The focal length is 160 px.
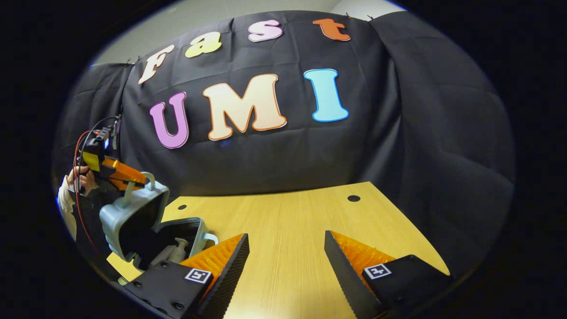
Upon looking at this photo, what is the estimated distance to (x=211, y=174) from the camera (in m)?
0.748

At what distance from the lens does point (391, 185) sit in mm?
759

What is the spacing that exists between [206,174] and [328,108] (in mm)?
718

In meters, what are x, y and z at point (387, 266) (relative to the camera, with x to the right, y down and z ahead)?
(0.067, 0.076, 0.058)

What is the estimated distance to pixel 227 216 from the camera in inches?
24.11

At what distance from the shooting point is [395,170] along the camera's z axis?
2.400 feet

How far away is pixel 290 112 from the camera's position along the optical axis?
26.79 inches

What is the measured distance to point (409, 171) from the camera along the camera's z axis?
65.6 cm

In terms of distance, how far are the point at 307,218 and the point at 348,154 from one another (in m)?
0.407

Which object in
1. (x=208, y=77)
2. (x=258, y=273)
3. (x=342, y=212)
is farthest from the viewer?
(x=208, y=77)

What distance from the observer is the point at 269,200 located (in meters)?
0.721

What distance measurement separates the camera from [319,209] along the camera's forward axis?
1.938ft

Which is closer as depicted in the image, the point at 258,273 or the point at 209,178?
the point at 258,273

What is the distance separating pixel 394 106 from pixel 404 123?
12.4cm

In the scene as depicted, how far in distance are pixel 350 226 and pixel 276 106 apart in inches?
25.24

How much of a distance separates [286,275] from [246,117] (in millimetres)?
709

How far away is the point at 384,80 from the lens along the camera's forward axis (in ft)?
2.012

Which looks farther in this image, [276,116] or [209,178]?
[209,178]

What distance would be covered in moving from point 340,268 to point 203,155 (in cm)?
78.8

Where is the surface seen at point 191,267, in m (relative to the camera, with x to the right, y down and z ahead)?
(-0.064, 0.081, 0.064)

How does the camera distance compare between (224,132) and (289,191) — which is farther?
(289,191)

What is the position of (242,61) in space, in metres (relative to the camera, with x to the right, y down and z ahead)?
(-0.211, -0.585, 0.630)

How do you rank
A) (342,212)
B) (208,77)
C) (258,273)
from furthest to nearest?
1. (208,77)
2. (342,212)
3. (258,273)
